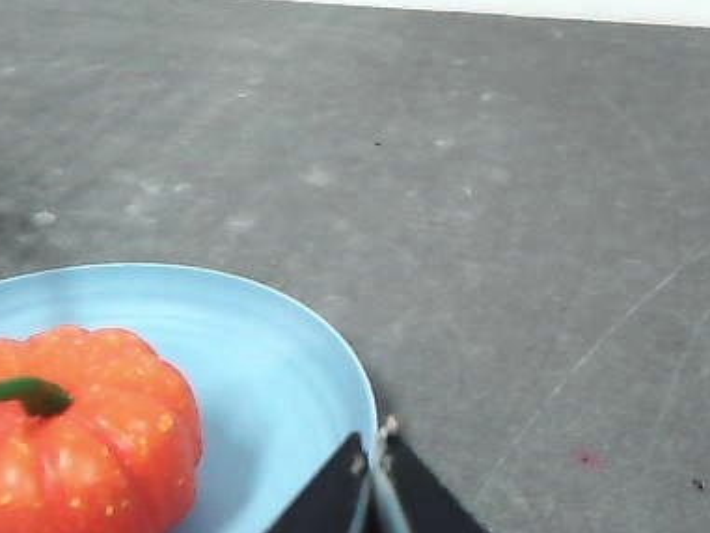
**Find the distance between pixel (321, 183) and the camera.**
approx. 46.7 centimetres

**Find the distance between pixel (47, 517) and the camera.**
approx. 21.5 centimetres

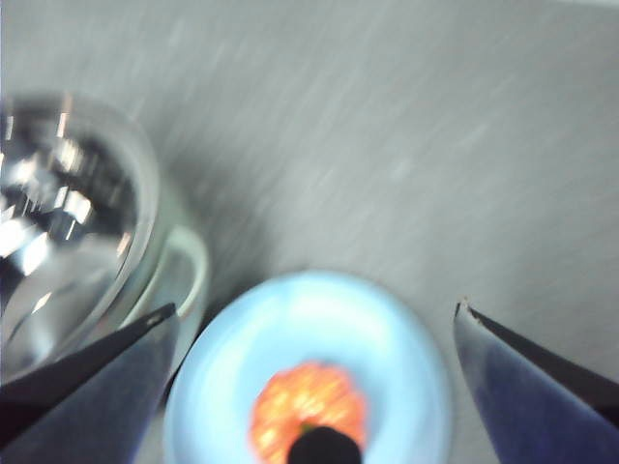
**Find the distance between pixel (158, 333) and the camera.**
approx. 11.1 centimetres

**Find the distance between pixel (504, 244) and the camera.**
approx. 39.5 centimetres

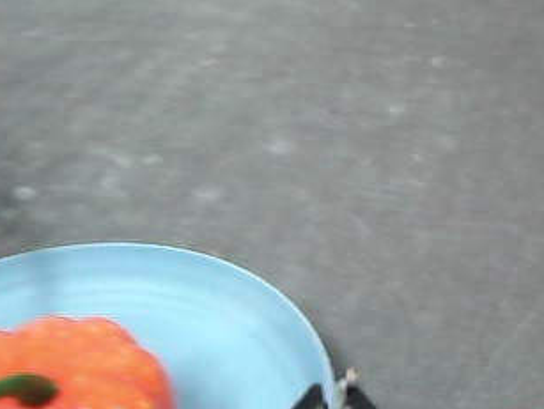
**Find the distance between pixel (298, 220) and the camera.**
approx. 41.9 centimetres

**Find the distance between pixel (132, 151) and the camera.**
approx. 49.0 centimetres

